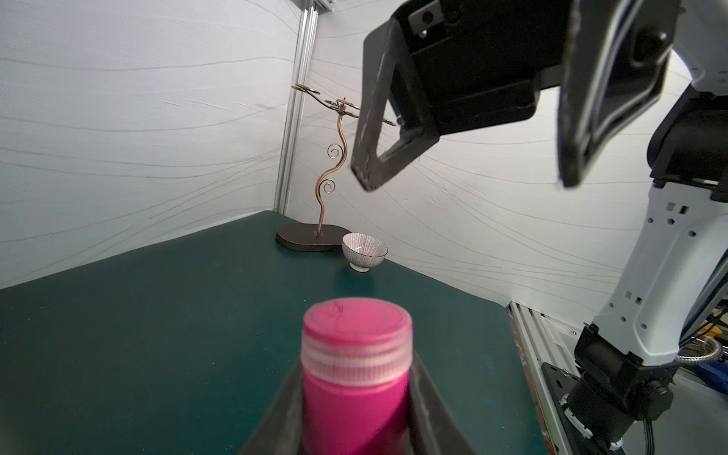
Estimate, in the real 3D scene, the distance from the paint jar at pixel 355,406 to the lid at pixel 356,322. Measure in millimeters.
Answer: 20 mm
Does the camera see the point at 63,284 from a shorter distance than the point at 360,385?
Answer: no
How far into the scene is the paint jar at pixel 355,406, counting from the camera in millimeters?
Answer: 68 mm
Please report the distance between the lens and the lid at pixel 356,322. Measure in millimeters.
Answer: 76 mm
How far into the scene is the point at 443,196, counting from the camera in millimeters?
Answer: 671 mm
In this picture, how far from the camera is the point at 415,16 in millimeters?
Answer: 130 mm
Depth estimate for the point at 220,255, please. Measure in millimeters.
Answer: 520 mm
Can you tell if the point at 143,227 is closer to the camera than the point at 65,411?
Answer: no
